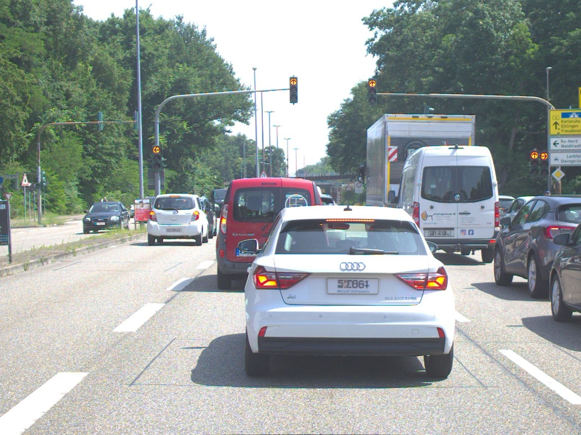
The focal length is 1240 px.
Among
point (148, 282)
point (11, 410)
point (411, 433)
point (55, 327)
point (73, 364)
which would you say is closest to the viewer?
point (411, 433)

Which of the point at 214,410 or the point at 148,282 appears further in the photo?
the point at 148,282

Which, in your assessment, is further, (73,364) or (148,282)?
(148,282)

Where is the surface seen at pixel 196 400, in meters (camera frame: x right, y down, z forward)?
(-0.69, 1.34, 9.16)

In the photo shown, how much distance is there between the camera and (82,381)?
10.1 meters

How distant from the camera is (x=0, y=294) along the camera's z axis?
727 inches

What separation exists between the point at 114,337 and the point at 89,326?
3.85ft

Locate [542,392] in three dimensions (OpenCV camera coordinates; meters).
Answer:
(1.95, 1.35, 9.62)

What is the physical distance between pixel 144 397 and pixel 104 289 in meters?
10.2

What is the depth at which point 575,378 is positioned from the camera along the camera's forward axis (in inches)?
410

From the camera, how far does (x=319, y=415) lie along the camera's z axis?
8.61 m

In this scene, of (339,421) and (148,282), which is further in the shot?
(148,282)

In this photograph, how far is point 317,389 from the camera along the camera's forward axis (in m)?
9.78

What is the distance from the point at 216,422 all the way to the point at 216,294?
10487 mm

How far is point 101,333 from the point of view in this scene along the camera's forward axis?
13.5 metres

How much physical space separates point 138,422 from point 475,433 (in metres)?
2.22

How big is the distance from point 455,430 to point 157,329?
6.31 m

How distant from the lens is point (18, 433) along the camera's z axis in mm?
7885

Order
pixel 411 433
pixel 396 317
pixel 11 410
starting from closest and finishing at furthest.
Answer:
1. pixel 411 433
2. pixel 11 410
3. pixel 396 317

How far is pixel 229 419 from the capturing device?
27.4ft

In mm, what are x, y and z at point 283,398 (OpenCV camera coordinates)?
(-54, 1348, 9298)

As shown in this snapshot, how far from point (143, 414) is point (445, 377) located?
263cm

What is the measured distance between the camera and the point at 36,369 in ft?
35.1
